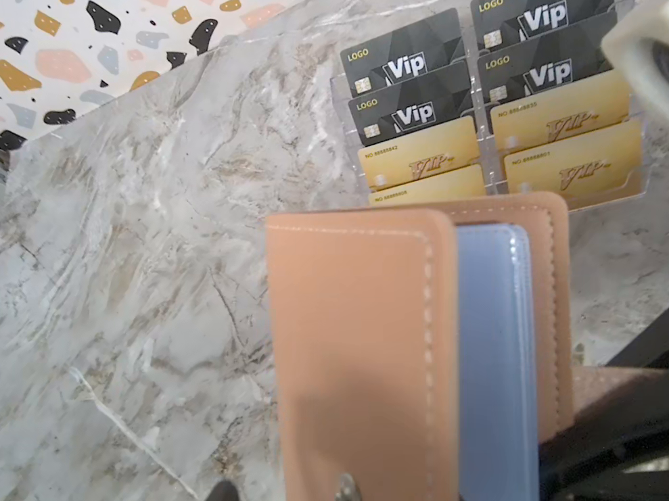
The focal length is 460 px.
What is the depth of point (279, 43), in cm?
53.5
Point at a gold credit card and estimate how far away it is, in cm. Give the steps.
Pixel: (436, 150)
Endpoints: (365, 172), (476, 137)
Span in the image = √((476 - 365)² + (172 - 137)²) = 116 px
True span ≈ 8.5 cm
Distance = focal length · true span / span in the image = 460 · 8.5 / 116 = 33.7 cm
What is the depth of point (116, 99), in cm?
61.6
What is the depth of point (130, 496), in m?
0.394
